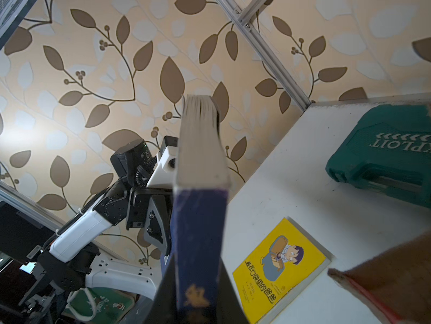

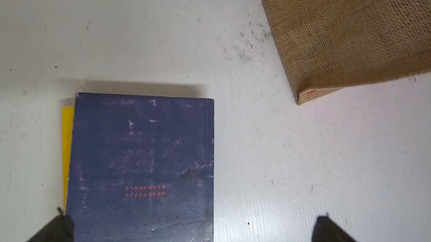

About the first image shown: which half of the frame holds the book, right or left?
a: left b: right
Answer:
b
